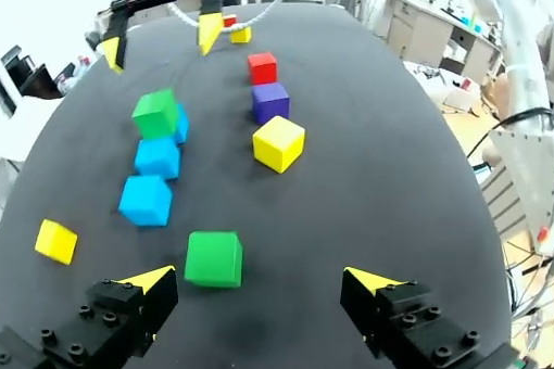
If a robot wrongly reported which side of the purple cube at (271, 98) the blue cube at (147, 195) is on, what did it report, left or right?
right

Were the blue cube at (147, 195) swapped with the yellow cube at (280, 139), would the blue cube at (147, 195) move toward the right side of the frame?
yes

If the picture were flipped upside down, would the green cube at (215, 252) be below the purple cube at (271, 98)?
no

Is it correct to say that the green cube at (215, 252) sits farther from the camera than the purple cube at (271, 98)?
no

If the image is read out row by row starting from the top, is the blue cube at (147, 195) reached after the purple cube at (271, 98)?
yes

